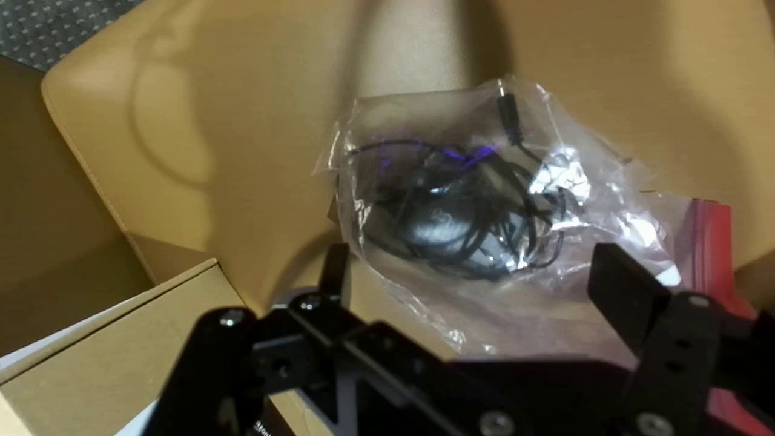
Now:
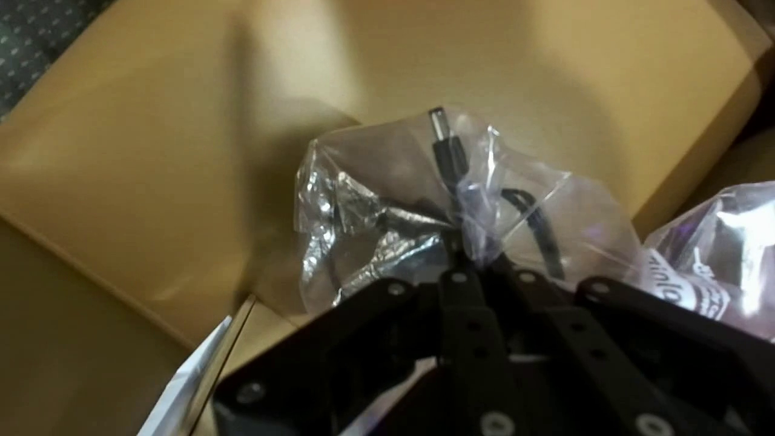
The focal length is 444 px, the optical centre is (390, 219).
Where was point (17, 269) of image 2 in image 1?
[38, 169]
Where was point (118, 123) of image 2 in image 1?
[167, 71]
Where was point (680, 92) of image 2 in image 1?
[747, 202]
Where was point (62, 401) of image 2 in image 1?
[4, 287]
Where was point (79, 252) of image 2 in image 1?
[100, 173]
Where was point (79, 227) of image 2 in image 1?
[107, 151]
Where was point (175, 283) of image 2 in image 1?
[165, 227]
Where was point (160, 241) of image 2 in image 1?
[165, 186]
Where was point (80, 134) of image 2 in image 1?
[135, 72]
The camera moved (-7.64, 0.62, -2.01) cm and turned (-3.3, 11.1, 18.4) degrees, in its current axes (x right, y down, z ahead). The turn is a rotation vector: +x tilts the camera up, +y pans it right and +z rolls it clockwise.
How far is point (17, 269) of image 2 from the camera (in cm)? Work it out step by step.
Same point in image 1: (38, 169)
Lens distortion: small
Without the rotation = (38, 169) rotated by (3.3, -11.1, -18.4) degrees = (-131, 284)
Disparity in x = -131 - 17 = -148 px
Pixels from centre = -131 - 390 = -521 px
Depth = (focal length * move right - pixels from centre * move ahead) / disparity = (444 * (-7.64) - (-521) * (-2.01)) / (-148) = (-3392.16 - 1047.21) / (-148) = -4439.37 / (-148) = 30.0 cm
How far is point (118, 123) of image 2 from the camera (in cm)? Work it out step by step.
Same point in image 1: (167, 71)
Lens distortion: small
Without the rotation = (167, 71) rotated by (3.3, -11.1, -18.4) degrees = (-6, 126)
Disparity in x = -6 - 118 = -124 px
Pixels from centre = -6 - 390 = -396 px
Depth = (focal length * move right - pixels from centre * move ahead) / disparity = (444 * (-7.64) - (-396) * (-2.01)) / (-124) = (-3392.16 - 795.96) / (-124) = -4188.12 / (-124) = 33.8 cm
